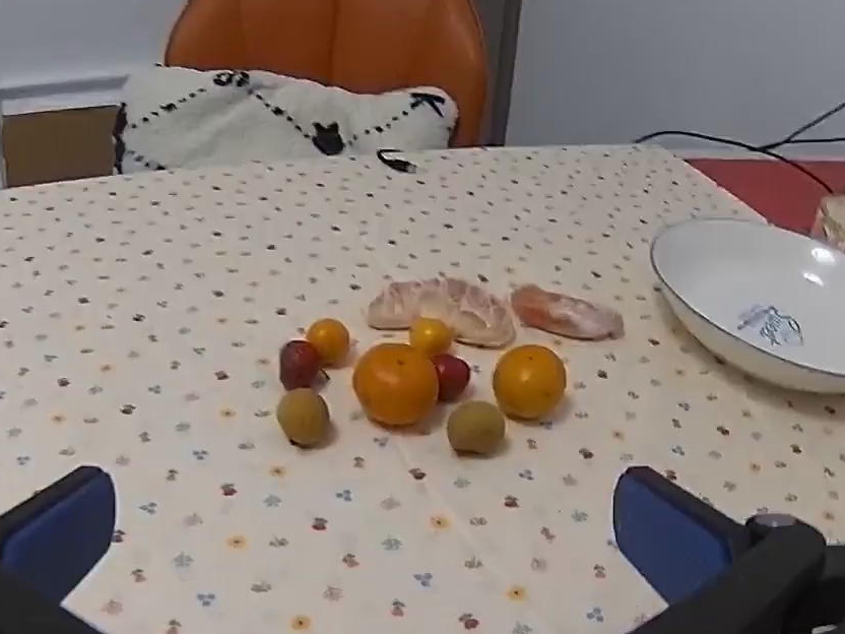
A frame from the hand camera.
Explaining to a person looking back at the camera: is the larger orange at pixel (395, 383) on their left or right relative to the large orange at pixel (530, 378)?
Right.
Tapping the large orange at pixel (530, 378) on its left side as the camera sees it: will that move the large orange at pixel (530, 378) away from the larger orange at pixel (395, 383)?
Yes.
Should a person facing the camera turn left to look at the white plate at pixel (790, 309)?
Yes.
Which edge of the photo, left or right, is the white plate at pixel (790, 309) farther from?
Left.
